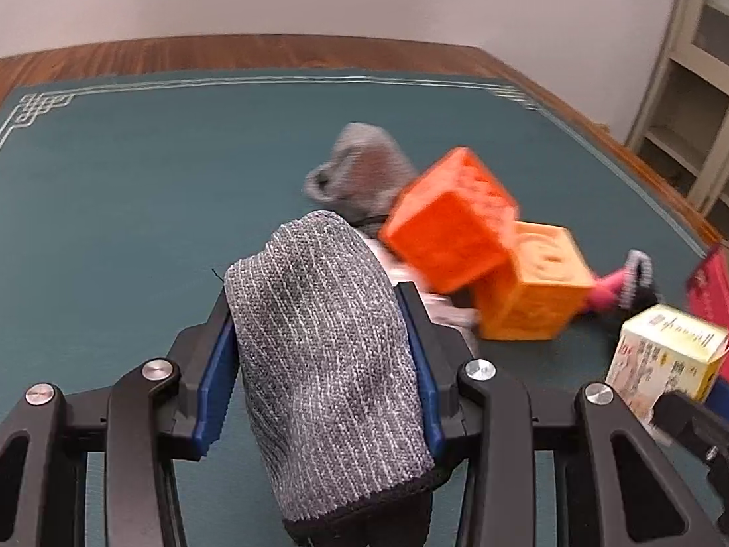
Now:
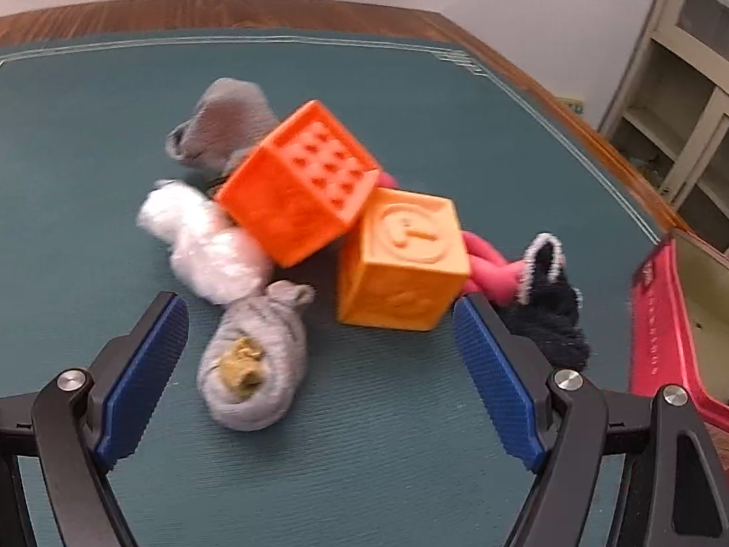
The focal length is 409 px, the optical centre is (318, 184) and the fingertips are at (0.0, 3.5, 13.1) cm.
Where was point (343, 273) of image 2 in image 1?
[482, 295]
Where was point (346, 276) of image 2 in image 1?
[489, 298]
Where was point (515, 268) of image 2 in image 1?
[611, 281]
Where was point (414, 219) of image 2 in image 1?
[543, 245]
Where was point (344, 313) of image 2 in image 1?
[490, 330]
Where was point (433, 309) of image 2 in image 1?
[557, 320]
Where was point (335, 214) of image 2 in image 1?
[500, 245]
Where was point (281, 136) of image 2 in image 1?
[452, 181]
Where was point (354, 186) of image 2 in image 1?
[503, 220]
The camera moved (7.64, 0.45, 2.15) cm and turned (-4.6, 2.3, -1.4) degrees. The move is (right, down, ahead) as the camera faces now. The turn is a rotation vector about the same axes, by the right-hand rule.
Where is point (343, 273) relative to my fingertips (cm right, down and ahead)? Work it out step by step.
In image 1: (482, 295)
Lens distortion: too large to triangulate
Depth ≈ 21.5 cm
Right of the camera = (x - centre x) × depth / focal length = (343 - 318) × 21.5 / 409 = 1.3 cm
Down from the camera = (y - centre y) × depth / focal length = (273 - 184) × 21.5 / 409 = 4.7 cm
Offset = (right, down, depth) - fingertips = (1.3, 4.7, 21.5) - (0.0, 3.5, 13.1) = (1.3, 1.2, 8.4) cm
Would the fingertips close on that exact spot? no
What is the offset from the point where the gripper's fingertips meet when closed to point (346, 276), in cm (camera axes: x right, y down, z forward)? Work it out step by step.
In image 1: (489, 298)
Lens distortion: too large to triangulate
Depth ≈ 20.5 cm
Right of the camera = (x - centre x) × depth / focal length = (346 - 318) × 20.5 / 409 = 1.4 cm
Down from the camera = (y - centre y) × depth / focal length = (276 - 184) × 20.5 / 409 = 4.6 cm
Offset = (right, down, depth) - fingertips = (1.4, 4.6, 20.5) - (0.0, 3.5, 13.1) = (1.4, 1.1, 7.4) cm
Would the fingertips close on that exact spot? no
